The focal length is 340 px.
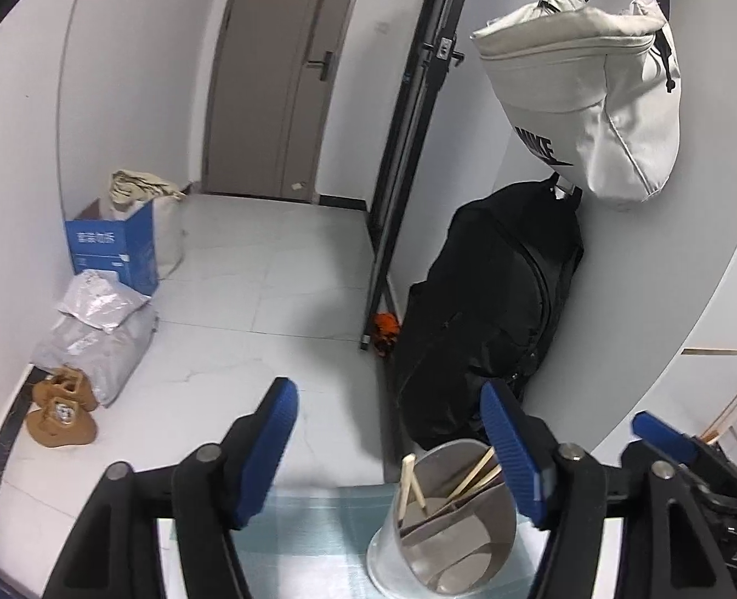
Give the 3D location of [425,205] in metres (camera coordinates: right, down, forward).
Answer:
(0.193, -0.320, 1.117)

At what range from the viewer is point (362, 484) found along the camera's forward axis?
757mm

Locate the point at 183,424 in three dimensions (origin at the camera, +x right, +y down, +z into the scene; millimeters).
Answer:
(-502, 333, 772)

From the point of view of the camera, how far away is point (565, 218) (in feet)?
1.26

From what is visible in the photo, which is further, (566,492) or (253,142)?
(253,142)

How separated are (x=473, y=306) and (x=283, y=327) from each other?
0.89 meters

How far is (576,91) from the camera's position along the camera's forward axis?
0.678 ft

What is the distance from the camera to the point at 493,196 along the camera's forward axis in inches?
17.81

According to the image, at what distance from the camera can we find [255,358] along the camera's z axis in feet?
3.42

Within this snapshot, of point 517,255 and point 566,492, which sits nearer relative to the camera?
point 566,492

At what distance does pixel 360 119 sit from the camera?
2031 millimetres

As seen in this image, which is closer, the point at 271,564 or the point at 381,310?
the point at 271,564

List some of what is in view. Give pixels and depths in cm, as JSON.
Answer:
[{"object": "black backpack", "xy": [488, 312], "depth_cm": 40.9}, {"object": "blue box", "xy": [109, 249], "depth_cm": 88.0}, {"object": "white Nike bag", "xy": [592, 103], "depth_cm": 21.0}]

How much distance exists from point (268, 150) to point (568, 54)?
224.3 centimetres

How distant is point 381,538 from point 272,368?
85.2cm

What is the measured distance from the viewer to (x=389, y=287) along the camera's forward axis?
1.44 metres

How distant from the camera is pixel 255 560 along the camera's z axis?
0.25 m

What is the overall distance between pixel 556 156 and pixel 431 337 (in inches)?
13.10
